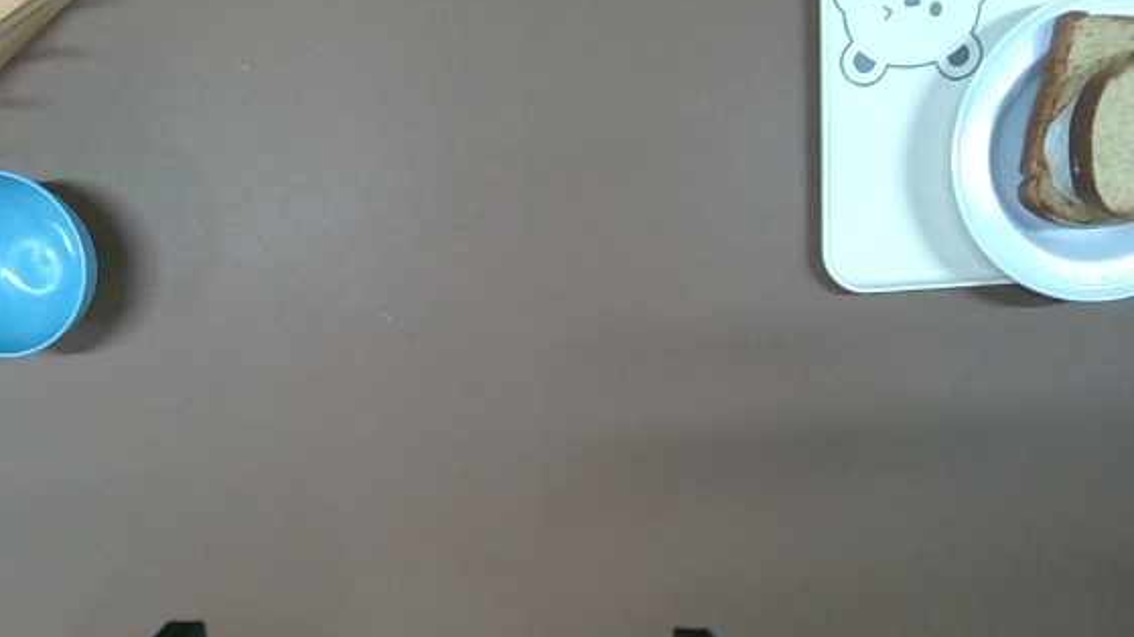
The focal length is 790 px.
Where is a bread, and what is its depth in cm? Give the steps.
Pixel: (1104, 106)
Edges: (1101, 72), (1101, 214)
Apparent span = 214 - 72 = 142 px
True span: about 9.4 cm
Depth = focal length * true span / apparent span = 790 * 9.4 / 142 = 52.3 cm
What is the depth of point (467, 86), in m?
0.596
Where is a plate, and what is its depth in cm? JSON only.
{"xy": [1059, 262], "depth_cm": 60.0}
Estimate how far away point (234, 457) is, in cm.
64.1
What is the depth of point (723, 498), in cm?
63.6
